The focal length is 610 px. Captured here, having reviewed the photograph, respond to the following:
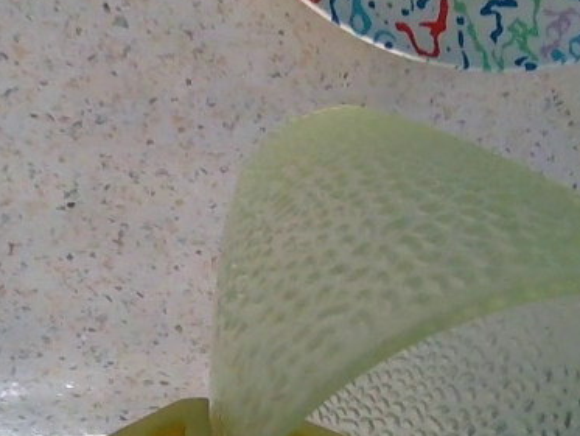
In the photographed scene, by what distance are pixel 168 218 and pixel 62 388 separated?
0.08 metres

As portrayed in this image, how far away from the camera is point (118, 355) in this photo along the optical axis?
0.24 meters

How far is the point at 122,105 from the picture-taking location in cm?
21.7

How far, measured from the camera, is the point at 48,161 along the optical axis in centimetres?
21.5

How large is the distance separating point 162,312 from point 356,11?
134mm

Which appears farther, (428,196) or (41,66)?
(41,66)

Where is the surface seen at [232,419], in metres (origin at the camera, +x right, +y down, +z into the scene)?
(-0.008, 0.026, 0.080)

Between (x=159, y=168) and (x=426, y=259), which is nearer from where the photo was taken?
(x=426, y=259)

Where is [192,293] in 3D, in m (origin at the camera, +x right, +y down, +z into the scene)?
(-0.039, 0.030, 0.241)

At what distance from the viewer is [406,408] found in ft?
0.43

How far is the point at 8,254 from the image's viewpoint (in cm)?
21.9

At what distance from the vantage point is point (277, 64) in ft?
0.75

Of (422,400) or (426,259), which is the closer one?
(426,259)

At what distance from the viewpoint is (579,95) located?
264 millimetres

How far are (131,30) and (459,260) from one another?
17.5cm

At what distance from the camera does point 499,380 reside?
127 mm

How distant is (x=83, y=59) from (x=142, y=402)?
13.8cm

